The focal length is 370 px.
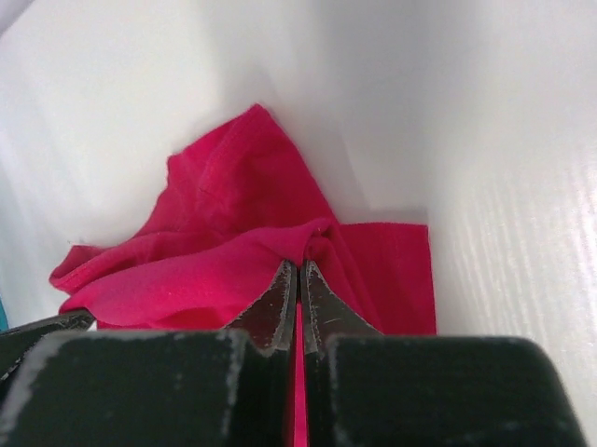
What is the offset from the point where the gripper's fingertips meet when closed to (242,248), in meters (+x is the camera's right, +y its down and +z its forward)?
(-0.027, -0.003, 0.033)

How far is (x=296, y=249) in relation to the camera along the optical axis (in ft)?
0.535

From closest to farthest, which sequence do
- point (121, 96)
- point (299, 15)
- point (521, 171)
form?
1. point (521, 171)
2. point (299, 15)
3. point (121, 96)

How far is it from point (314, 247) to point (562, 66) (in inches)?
4.94

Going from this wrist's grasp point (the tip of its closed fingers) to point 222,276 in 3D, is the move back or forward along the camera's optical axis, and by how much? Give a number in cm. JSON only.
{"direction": "forward", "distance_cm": 3.9}

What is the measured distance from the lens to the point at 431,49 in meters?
0.166

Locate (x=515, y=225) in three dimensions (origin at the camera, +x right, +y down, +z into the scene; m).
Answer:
(0.097, 0.003, 0.162)

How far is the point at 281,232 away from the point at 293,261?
0.079ft

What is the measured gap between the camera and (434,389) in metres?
0.031

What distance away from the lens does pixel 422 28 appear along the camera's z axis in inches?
6.56

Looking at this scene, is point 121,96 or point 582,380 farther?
point 121,96

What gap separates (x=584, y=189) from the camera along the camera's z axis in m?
0.148

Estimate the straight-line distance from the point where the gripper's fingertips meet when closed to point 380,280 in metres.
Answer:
0.054

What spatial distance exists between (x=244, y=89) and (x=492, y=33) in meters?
0.131

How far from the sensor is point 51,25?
0.297 meters

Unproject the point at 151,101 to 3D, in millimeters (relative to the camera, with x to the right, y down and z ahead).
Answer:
(-104, -84, 257)

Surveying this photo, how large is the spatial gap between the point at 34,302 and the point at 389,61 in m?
0.443

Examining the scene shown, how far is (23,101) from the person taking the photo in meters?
0.341

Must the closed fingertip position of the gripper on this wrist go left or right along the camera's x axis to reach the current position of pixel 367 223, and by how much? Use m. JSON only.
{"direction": "right", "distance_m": 0.036}

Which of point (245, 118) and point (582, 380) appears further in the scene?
point (245, 118)

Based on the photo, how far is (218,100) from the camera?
0.228 meters

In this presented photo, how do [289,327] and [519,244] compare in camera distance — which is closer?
[289,327]

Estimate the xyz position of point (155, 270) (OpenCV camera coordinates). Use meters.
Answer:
(-0.085, 0.030, 0.215)

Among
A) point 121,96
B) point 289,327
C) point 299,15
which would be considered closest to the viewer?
point 289,327

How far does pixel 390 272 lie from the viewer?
181mm

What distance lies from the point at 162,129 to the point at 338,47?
0.453 feet

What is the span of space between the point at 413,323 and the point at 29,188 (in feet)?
1.266
